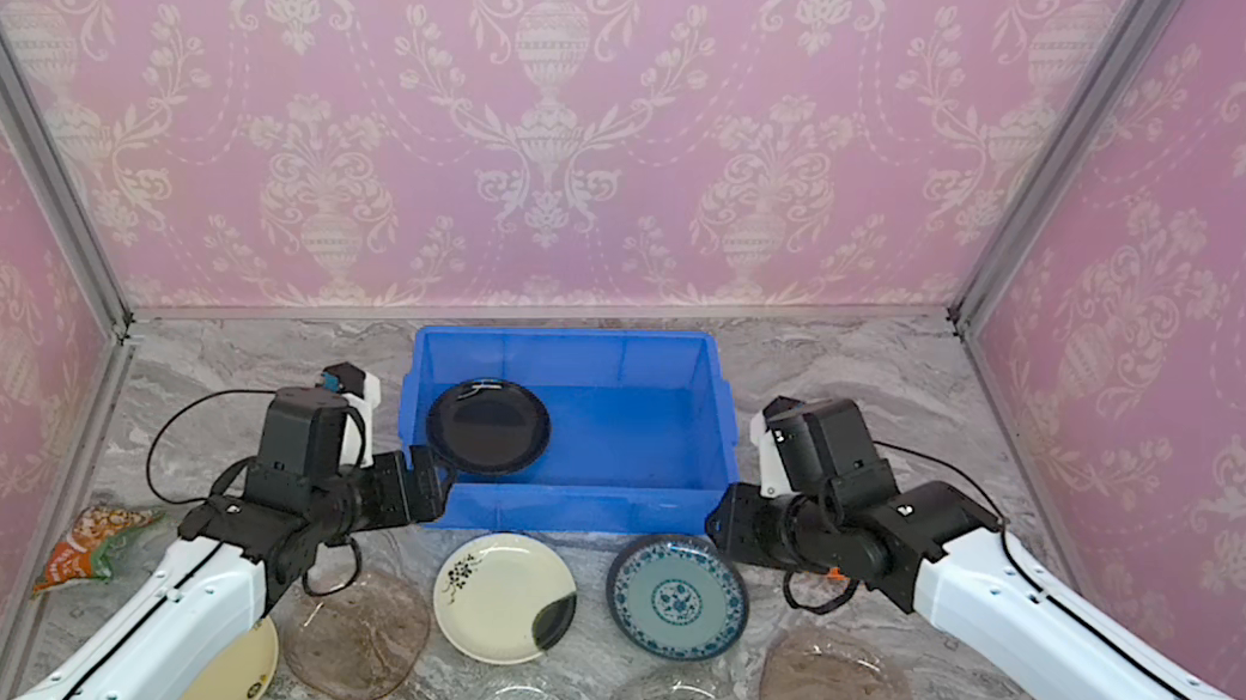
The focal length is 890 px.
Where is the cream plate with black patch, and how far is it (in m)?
(505, 597), 0.960 m
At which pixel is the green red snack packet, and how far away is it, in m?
(97, 539), 0.989 m
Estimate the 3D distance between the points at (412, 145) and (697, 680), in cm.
68.5
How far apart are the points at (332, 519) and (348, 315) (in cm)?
59.8
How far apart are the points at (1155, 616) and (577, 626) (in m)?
0.601
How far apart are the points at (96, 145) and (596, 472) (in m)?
0.721
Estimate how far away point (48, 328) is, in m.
1.111
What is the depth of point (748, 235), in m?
1.171
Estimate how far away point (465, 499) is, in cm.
101.9
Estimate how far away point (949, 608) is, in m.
0.554
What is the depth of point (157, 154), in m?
1.080
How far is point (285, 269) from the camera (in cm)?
121.4
